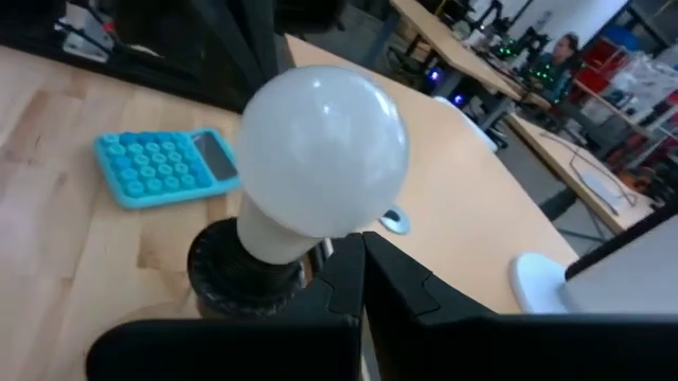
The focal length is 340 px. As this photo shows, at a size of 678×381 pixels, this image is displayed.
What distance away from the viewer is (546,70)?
11.311 feet

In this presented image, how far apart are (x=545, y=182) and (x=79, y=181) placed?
388.7 cm

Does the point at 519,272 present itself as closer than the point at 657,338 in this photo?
No

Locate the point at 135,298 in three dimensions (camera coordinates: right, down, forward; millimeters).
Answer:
(-185, 100, 318)

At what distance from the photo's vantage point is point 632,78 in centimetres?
438.6

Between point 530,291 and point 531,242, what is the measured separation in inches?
10.95

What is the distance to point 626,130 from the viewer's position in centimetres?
438.9

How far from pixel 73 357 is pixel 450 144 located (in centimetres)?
103.8

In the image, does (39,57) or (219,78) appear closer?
(219,78)

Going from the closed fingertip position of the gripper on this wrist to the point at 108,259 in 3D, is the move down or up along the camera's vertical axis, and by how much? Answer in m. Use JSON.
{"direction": "down", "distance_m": 0.048}

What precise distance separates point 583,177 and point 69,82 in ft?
5.529

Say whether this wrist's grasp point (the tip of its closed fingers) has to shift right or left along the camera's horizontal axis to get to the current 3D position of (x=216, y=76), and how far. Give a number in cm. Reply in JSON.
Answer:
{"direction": "left", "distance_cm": 6.1}

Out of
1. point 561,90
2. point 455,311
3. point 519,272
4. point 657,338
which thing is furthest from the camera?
point 561,90

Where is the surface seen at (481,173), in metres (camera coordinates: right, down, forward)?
(0.446, -0.054, 1.055)

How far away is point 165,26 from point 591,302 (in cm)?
75.4

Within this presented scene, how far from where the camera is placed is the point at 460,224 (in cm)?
74.7

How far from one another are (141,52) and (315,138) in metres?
0.572

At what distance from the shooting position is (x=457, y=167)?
975mm

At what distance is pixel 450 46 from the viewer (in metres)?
2.766

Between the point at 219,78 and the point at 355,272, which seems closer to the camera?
the point at 355,272

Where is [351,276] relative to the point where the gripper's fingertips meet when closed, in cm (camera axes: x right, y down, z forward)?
(-0.7, 0.0, -3.5)

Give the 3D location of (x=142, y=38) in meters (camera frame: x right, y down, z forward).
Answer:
(-0.084, -0.067, 0.151)

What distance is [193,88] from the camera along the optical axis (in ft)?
1.866

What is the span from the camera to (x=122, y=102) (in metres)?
0.484

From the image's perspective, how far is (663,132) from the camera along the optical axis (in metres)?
4.283

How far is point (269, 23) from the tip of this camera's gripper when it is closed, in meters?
0.105

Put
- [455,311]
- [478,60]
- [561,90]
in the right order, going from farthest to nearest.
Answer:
[561,90] → [478,60] → [455,311]
